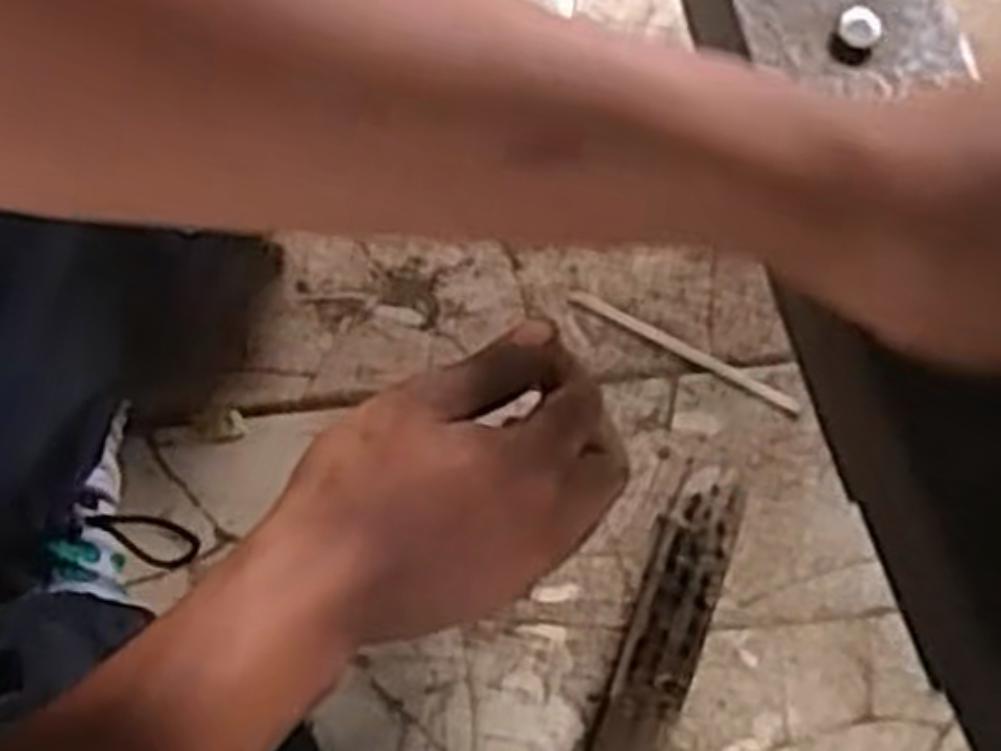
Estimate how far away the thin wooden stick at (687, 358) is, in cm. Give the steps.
Opposite edges: (571, 293), (802, 411)
True span ≈ 12.2 cm
Span in pixels = sqrt((802 - 571)^2 + (411 - 293)^2) = 259 px
Focal length ≈ 1410 px
Distance from the camera = focal length * true span / span in pixels = 1410 * 12.2 / 259 = 66.4 cm
